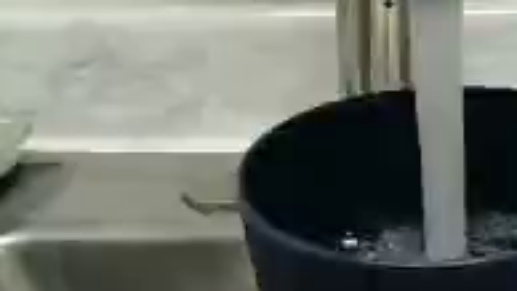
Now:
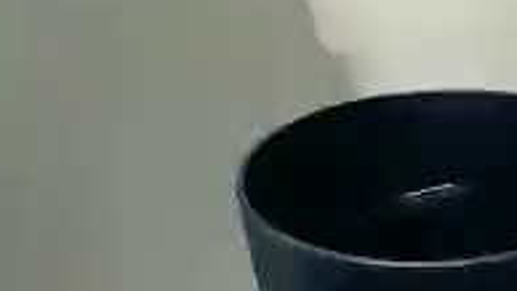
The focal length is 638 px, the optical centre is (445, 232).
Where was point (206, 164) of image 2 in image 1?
out of view
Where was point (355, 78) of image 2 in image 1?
out of view
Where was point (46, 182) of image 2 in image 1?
out of view
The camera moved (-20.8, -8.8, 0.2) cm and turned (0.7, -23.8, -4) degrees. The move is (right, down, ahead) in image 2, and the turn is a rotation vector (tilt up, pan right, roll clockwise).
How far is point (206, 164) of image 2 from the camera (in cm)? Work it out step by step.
Same point in image 1: out of view, so can't triangulate
Estimated depth ≈ 43.2 cm
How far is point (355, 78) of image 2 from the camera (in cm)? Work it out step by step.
Same point in image 1: out of view, so can't triangulate
Estimated depth ≈ 59.6 cm
